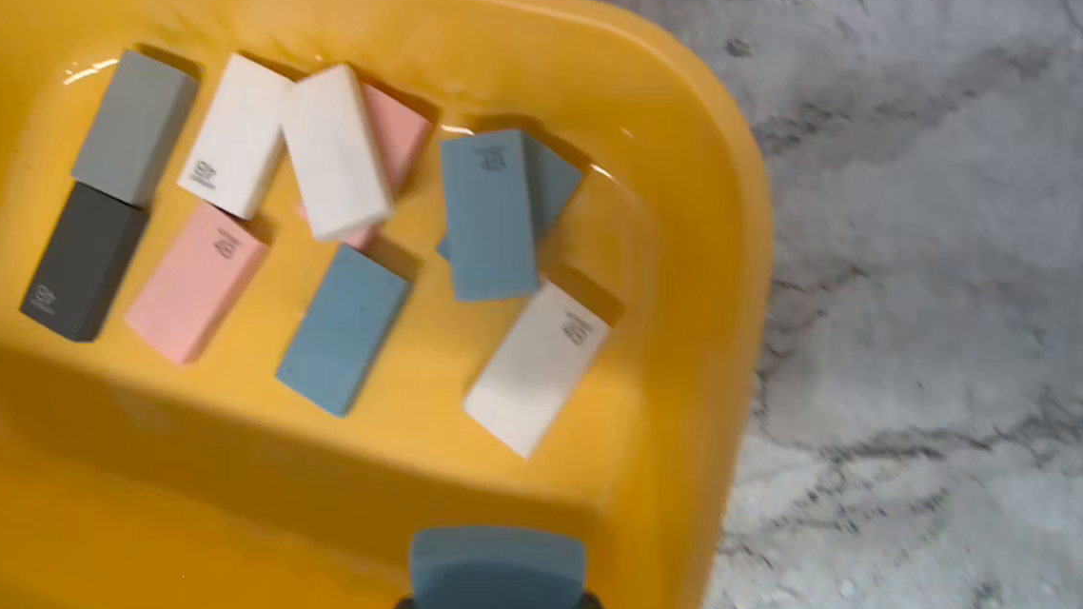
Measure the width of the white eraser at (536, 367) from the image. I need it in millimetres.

Approximately 25 mm

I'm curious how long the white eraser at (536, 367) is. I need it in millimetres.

Approximately 44 mm

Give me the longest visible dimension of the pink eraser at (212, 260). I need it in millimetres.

Approximately 45 mm

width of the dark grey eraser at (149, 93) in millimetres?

Approximately 27 mm

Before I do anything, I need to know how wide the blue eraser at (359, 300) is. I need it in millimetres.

Approximately 25 mm

